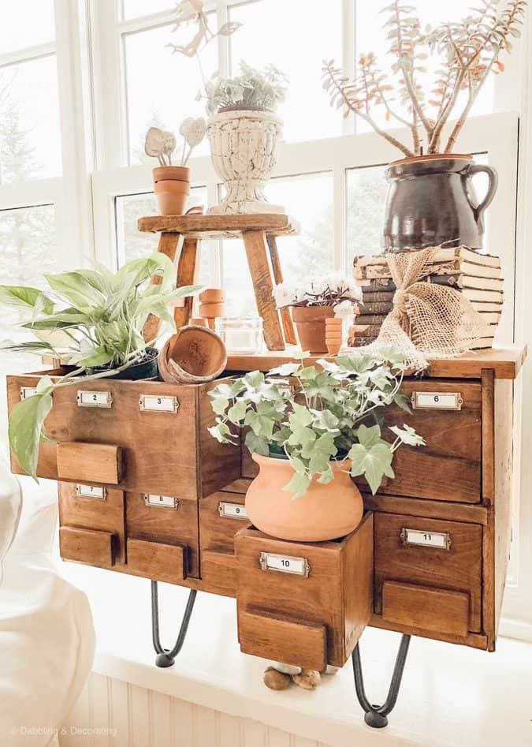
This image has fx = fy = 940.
the white urn planter at (244,158) → the burlap ribbon bow at (427,313) length (meters): 0.44
camera depth of the glass jar (meters): 1.47
range to the white urn planter (meters): 1.56
the terracotta pot with ivy at (314,440) → the terracotta pot at (306,509) length (meters): 0.10
measured depth of the burlap ribbon bow (meters): 1.33
distance from camera to the dark ceramic pitcher (meters): 1.38
3D distance between the dark ceramic pitcher at (434,203) and the glass jar at (240,334) (meters): 0.36
